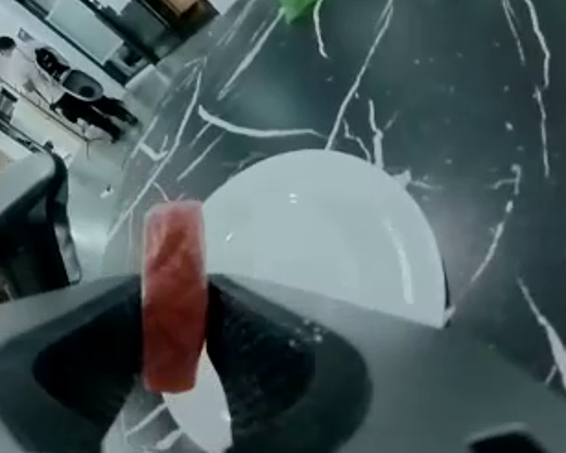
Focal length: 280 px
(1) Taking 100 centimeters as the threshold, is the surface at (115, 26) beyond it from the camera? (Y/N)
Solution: Y.
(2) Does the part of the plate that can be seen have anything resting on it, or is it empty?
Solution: The visible part of the plate looks empty.
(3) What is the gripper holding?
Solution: A red block-like object
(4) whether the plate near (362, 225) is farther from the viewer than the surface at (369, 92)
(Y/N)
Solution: N.
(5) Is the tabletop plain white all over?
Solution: No, the tabletop is dark with white vein-like lines.
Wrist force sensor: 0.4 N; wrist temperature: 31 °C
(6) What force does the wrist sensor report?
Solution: 0.4 N
